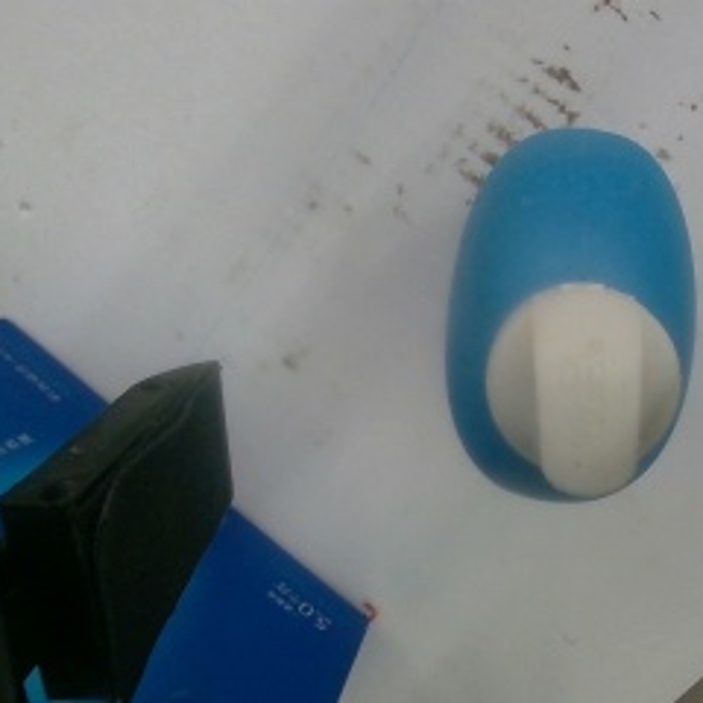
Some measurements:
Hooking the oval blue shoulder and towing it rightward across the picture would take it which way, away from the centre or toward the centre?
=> away from the centre
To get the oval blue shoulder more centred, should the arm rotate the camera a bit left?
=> no
